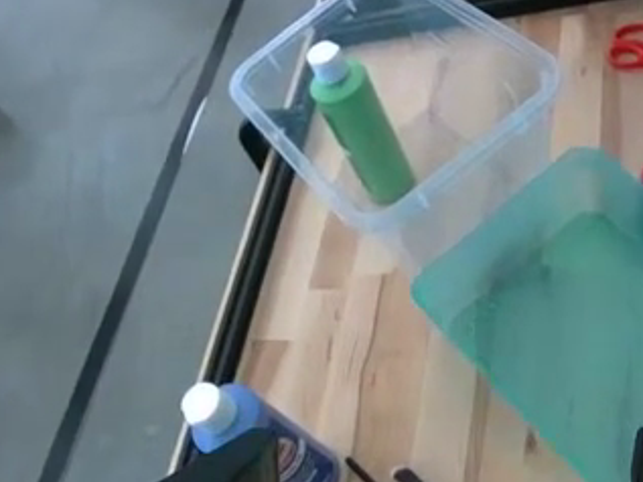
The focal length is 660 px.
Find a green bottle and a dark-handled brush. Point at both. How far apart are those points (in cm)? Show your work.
Green bottle: at (345, 98), depth ≈ 52.8 cm
Dark-handled brush: at (404, 474), depth ≈ 50.6 cm
Difference across the image ≈ 30.3 cm
Depth difference = 52.8 - 50.6 = 2.2 cm
Straight-line distance = sqrt(difference across the image^2 + depth difference^2) = sqrt(30.3^2 + 2.2^2) = 30.4 cm
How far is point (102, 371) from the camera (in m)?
1.899
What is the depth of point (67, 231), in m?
2.264
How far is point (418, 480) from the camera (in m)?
0.503
